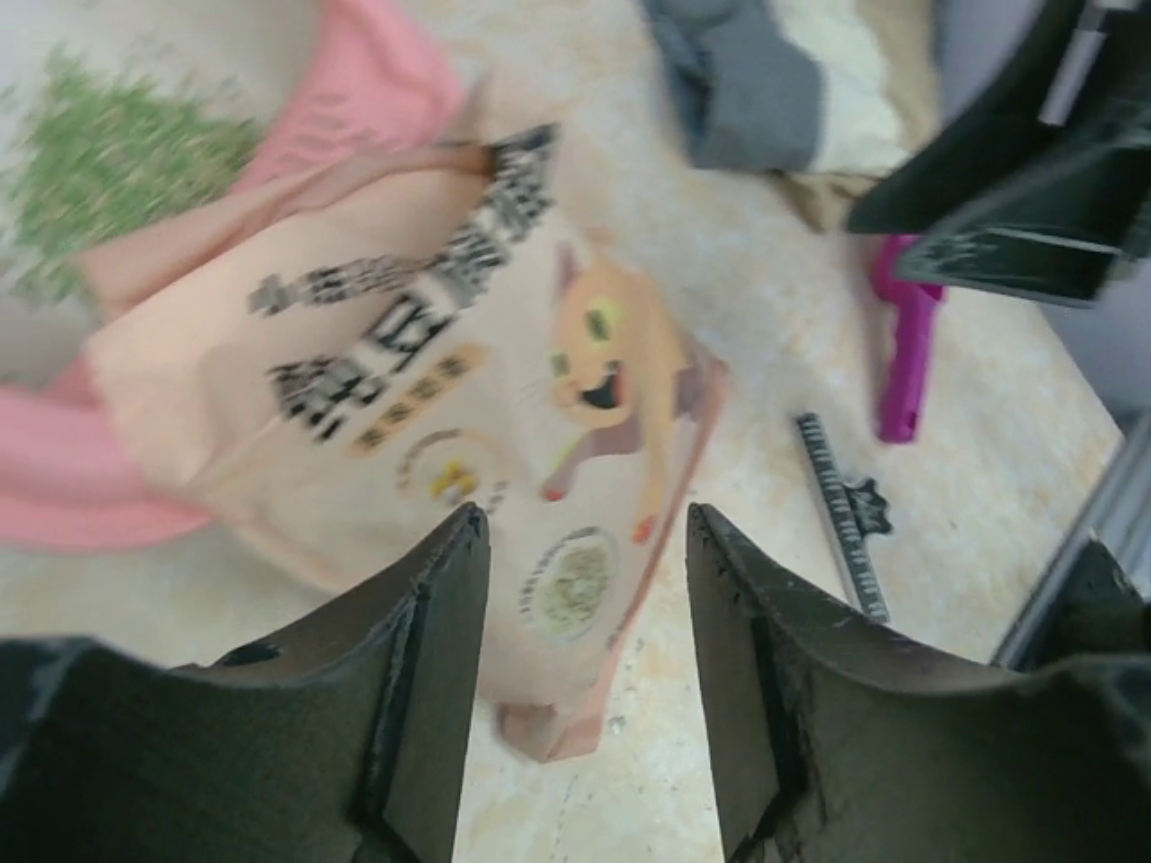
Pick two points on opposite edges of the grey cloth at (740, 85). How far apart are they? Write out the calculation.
True size ≈ 11.2 cm
Edge pixels: (668, 85), (822, 85)
Size in the image = 822 − 668 = 154 px
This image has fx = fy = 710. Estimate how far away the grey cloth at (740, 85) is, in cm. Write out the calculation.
Depth = focal length × true size ÷ size in the image = 710 × 11.2 ÷ 154 = 51.6 cm
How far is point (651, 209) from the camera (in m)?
0.478
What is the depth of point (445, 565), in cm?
11.0
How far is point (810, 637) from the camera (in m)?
0.080
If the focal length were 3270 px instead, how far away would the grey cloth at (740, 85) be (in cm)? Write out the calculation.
Depth = focal length × true size ÷ size in the image = 3270 × 11.2 ÷ 154 = 237.8 cm
